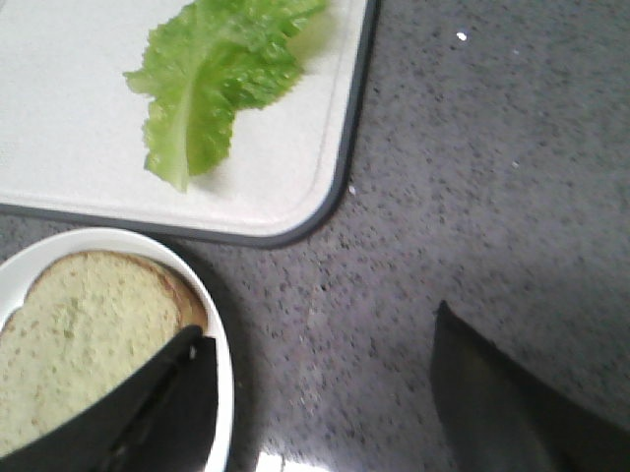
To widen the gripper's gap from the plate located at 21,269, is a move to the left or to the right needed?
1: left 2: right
2: right

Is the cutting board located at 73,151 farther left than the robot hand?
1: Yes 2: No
1: Yes

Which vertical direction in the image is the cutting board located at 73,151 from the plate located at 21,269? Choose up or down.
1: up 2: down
1: up

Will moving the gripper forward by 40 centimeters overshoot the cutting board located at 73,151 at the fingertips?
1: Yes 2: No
1: Yes

